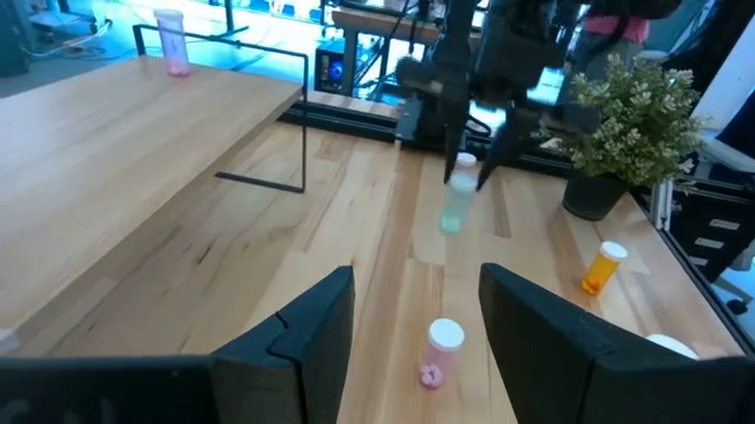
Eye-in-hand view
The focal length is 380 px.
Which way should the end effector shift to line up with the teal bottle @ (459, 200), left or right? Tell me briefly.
With the gripper as reference, the teal bottle @ (459, 200) sits to the right.

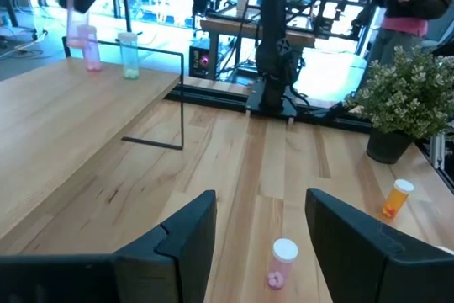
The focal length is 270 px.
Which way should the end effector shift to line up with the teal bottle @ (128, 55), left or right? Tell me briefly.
With the gripper as reference, the teal bottle @ (128, 55) sits to the left.

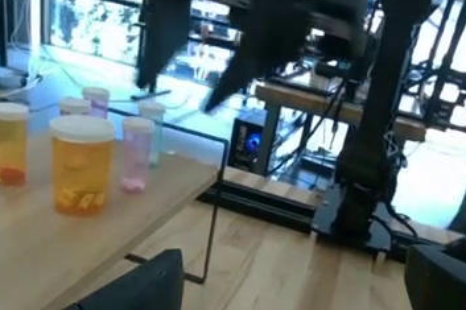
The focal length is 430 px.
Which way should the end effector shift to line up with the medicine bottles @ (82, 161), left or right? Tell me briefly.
With the gripper as reference, the medicine bottles @ (82, 161) sits to the left.

